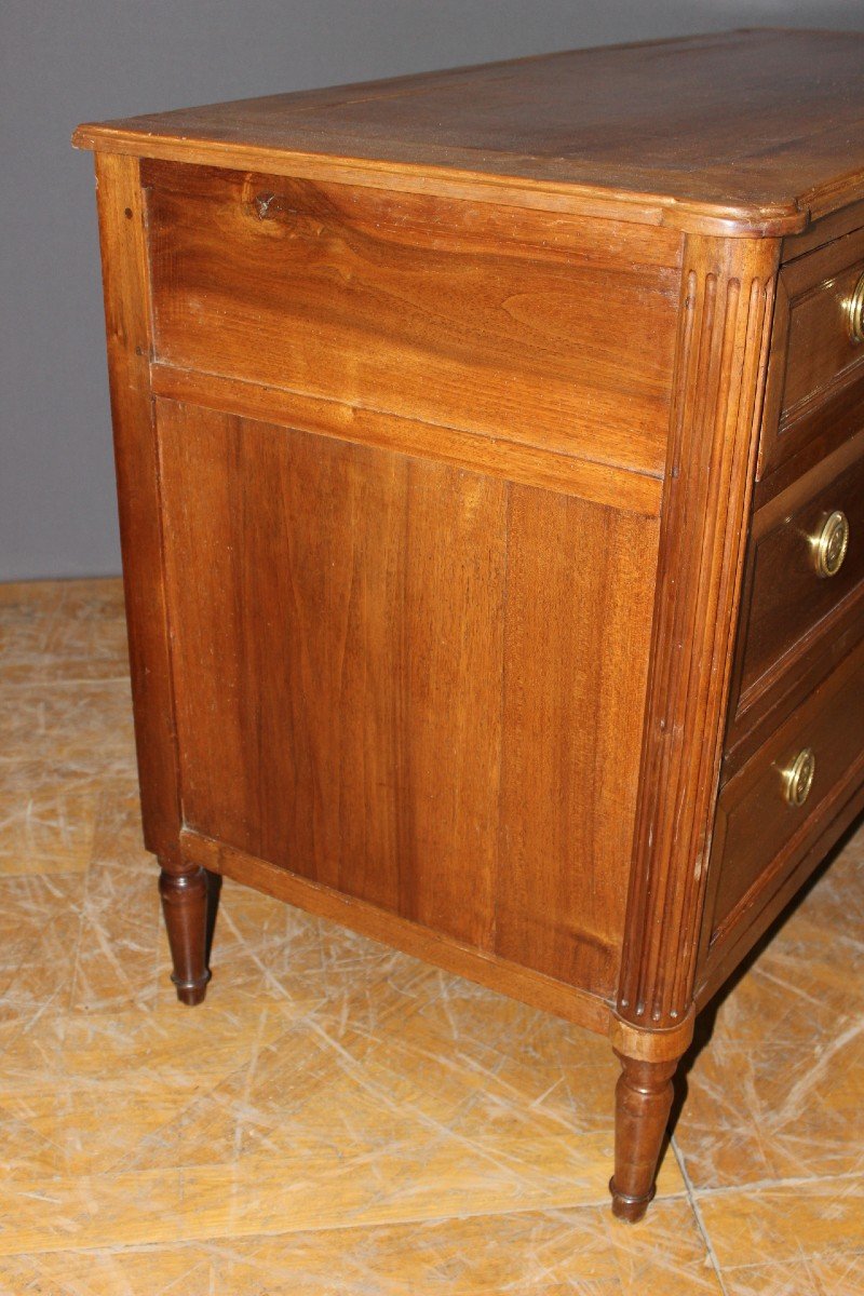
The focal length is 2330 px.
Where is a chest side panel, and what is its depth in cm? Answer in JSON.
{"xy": [410, 679], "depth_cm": 205.8}
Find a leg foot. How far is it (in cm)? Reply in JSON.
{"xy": [638, 1133], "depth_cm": 208.4}
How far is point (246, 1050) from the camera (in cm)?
233.9
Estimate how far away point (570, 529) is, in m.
1.900
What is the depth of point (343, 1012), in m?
2.398
